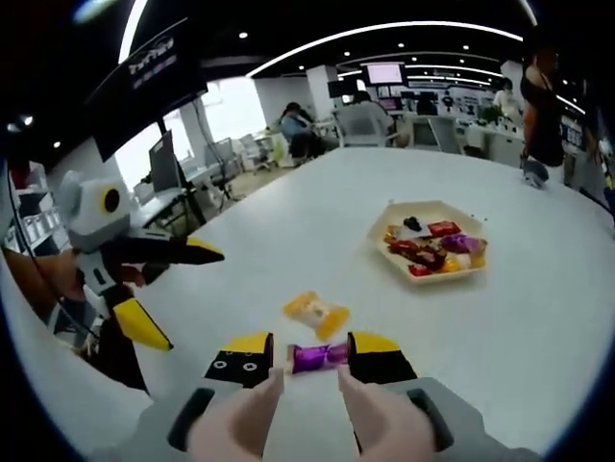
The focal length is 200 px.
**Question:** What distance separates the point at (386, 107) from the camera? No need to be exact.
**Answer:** About 86 inches.

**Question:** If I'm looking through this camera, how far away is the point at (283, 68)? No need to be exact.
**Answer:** Looks like 170 inches.

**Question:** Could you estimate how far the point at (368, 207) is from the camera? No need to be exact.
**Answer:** That's 18 inches.

